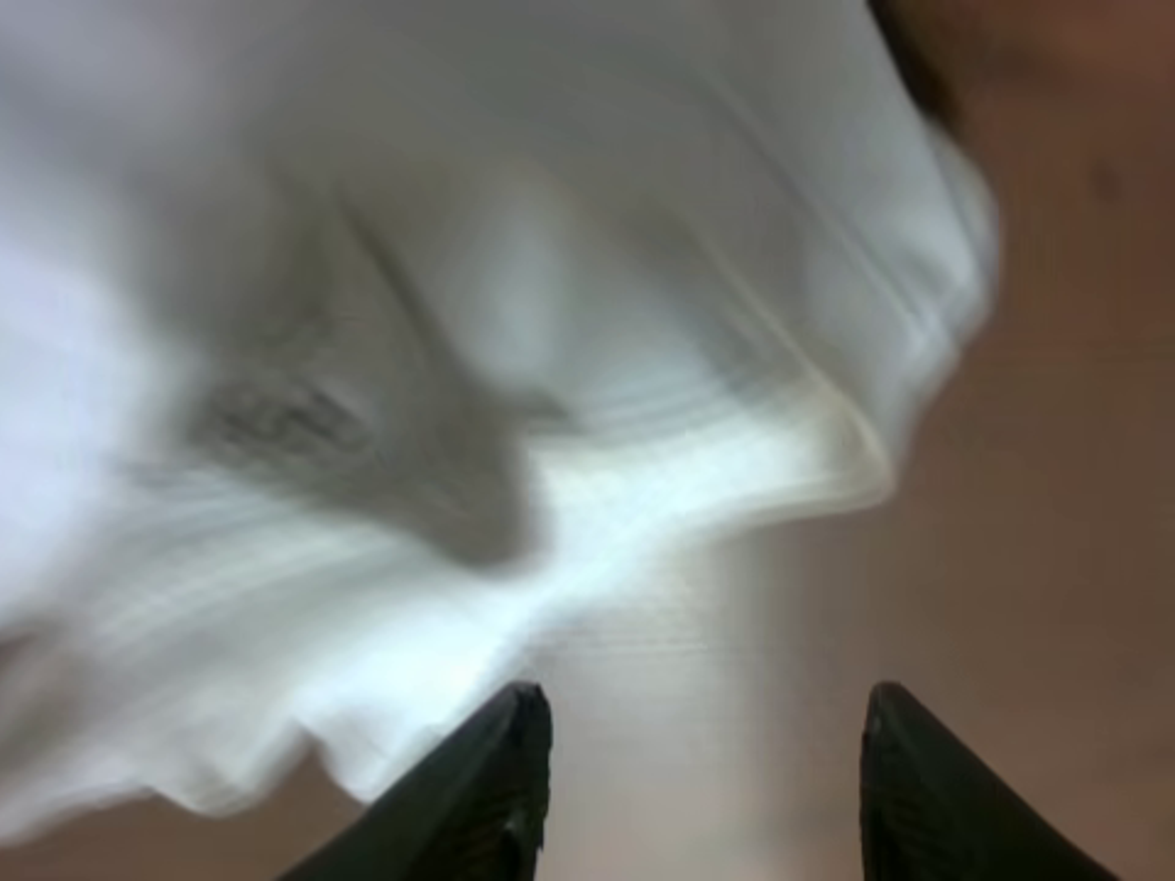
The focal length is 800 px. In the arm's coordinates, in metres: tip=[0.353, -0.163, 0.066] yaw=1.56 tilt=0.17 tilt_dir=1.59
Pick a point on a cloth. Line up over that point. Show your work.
Cloth: at (449, 297)
Where the gripper would land: (624, 444)
Error right in the picture: about -0.031 m
Error up in the picture: about 0.033 m
Picture right, in the arm's axes = (cos(yaw), sin(yaw)) = (cos(1.56), sin(1.56)) = (0.011, 1.000)
Picture up, in the arm's axes = (-sin(yaw), cos(yaw)) = (-1.000, 0.011)
Move = error right * picture right + error up * picture up = -0.031 * (0.011, 1.000) + 0.033 * (-1.000, 0.011) = (-0.033, -0.031) m
Target = tip + move = (0.353, -0.163) + (-0.033, -0.031) = (0.320, -0.194) m
Length of the move = sqrt((-0.033)^2 + (-0.031)^2) = 0.045 m
Lined up before moving (within 0.02 m)? 0.045 >= 0.02, so no
